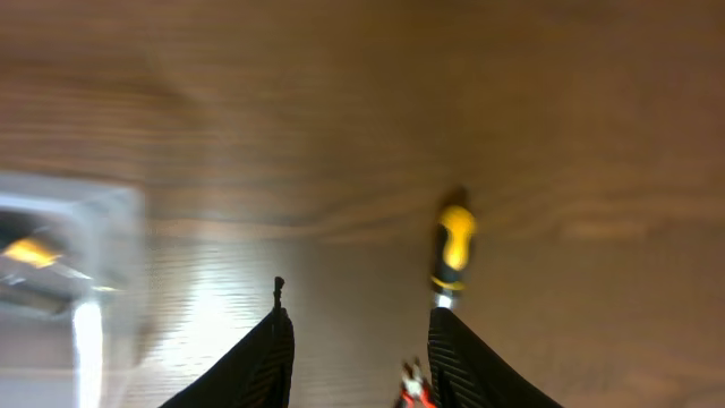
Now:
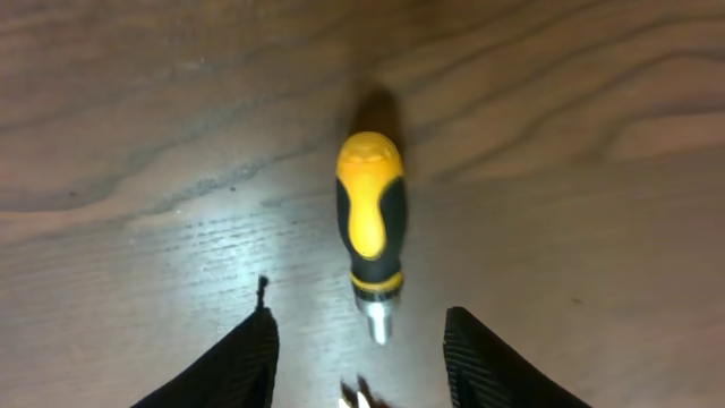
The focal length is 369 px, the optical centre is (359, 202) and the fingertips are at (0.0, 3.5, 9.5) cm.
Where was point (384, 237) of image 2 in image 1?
[467, 257]
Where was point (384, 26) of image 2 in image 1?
[468, 161]
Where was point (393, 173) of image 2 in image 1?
[471, 226]
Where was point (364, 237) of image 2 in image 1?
[455, 256]
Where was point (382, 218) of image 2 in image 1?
[466, 246]
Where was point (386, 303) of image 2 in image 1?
[453, 298]
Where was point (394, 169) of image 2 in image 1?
[472, 224]
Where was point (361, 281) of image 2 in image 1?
[443, 282]
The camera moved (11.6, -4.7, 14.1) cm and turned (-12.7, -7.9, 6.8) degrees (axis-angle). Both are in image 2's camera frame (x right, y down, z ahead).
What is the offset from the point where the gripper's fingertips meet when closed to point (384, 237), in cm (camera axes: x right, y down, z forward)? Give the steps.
Same point in image 1: (467, 257)
Lens distortion: small
Without the rotation = (467, 257) rotated by (12.7, 7.9, -6.8) degrees = (526, 159)
Disparity in x = 526 - 384 = 142 px
Pixels from centre = 526 - 359 = 167 px
Depth = (focal length * move right - pixels from centre * move ahead) / disparity = (369 * 11.6 - 167 * 14.1) / 142 = (4280.4 - 2354.7) / 142 = 1925.7 / 142 = 13.6 cm
Right of the camera = (x - centre x) * depth / focal length = (384 - 359) * 13.6 / 369 = 0.9 cm
Down from the camera = (y - centre y) * depth / focal length = (237 - 202) * 13.6 / 369 = 1.3 cm
Offset = (right, down, depth) - fingertips = (0.9, 1.3, 13.6) - (0.0, 3.5, 9.5) = (0.9, -2.2, 4.1) cm
Would closing now pinch that exact spot? no
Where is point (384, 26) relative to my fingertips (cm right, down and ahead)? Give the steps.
Same point in image 1: (468, 161)
Lens distortion: small
Without the rotation = (468, 161) rotated by (12.7, 7.9, -6.8) degrees = (523, 52)
Disparity in x = 523 - 384 = 139 px
Pixels from centre = 523 - 359 = 164 px
Depth = (focal length * move right - pixels from centre * move ahead) / disparity = (369 * 11.6 - 164 * 14.1) / 139 = (4280.4 - 2312.4) / 139 = 1968 / 139 = 14.2 cm
Right of the camera = (x - centre x) * depth / focal length = (384 - 359) * 14.2 / 369 = 1.0 cm
Down from the camera = (y - centre y) * depth / focal length = (26 - 202) * 14.2 / 369 = -6.8 cm
Offset = (right, down, depth) - fingertips = (1.0, -6.8, 14.2) - (0.0, 3.5, 9.5) = (1.0, -10.3, 4.7) cm
Would closing now pinch that exact spot? no
